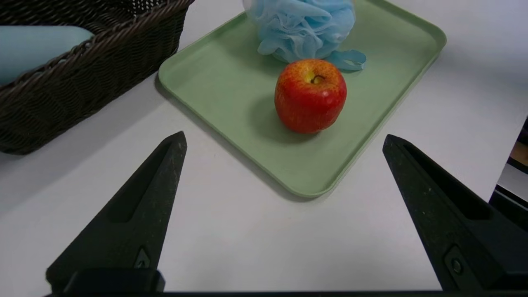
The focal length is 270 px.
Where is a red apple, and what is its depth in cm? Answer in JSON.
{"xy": [310, 95], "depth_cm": 26.5}
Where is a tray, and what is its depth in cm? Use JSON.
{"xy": [231, 95], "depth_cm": 34.4}
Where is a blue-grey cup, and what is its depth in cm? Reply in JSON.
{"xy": [37, 50], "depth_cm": 26.3}
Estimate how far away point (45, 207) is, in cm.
26.3
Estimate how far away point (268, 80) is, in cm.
36.2
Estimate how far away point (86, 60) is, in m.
0.240
